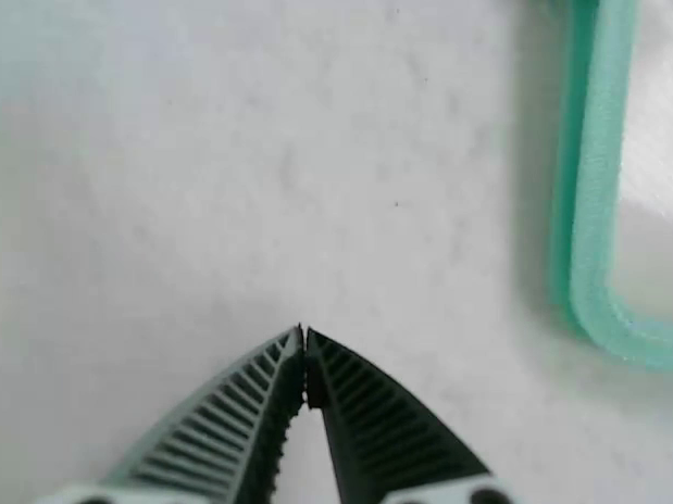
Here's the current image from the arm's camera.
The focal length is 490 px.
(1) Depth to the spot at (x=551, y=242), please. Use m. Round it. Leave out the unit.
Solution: 0.19
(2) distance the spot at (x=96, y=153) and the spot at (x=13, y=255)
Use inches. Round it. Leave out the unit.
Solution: 2
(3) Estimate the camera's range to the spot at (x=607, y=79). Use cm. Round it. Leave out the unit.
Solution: 19
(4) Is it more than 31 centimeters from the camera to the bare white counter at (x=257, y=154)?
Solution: no
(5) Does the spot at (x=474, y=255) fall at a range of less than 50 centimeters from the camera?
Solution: yes
